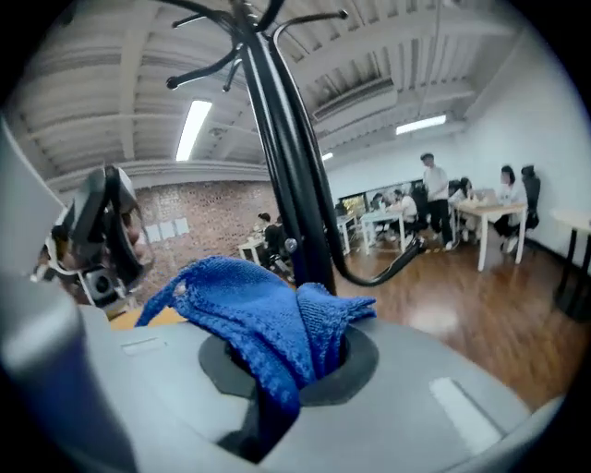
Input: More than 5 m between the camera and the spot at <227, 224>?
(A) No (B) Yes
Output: A
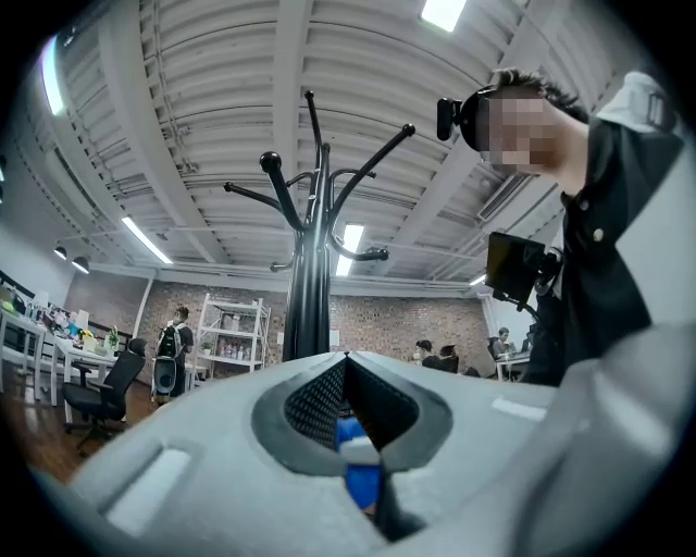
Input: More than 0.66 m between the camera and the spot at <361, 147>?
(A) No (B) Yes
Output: B
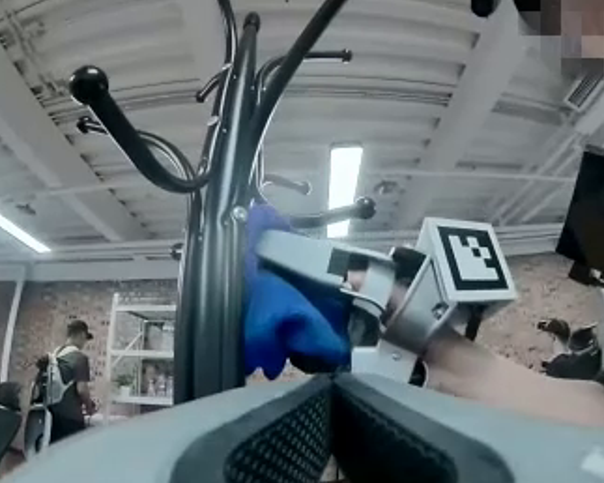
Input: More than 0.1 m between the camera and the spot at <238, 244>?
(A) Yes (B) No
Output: A
